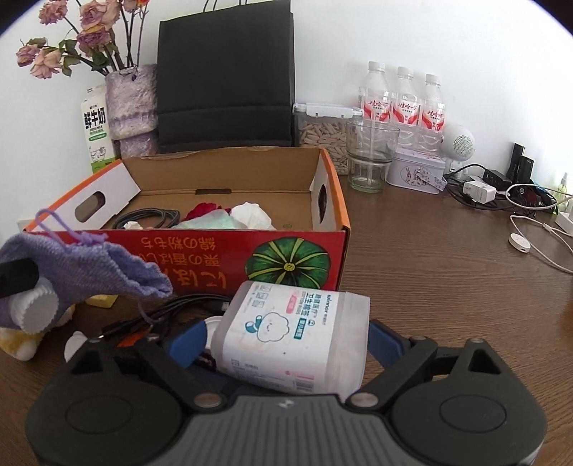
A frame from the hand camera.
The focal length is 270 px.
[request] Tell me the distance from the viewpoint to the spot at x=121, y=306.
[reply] 20.2 centimeters
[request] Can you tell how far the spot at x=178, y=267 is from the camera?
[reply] 19.0 centimeters
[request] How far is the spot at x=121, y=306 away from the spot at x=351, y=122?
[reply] 41.4 centimeters
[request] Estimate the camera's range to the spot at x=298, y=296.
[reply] 15.9 centimeters
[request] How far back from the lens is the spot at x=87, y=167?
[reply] 58.2 centimeters
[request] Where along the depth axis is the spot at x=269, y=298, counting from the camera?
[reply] 15.9 centimeters
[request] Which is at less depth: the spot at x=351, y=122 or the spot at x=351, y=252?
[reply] the spot at x=351, y=252
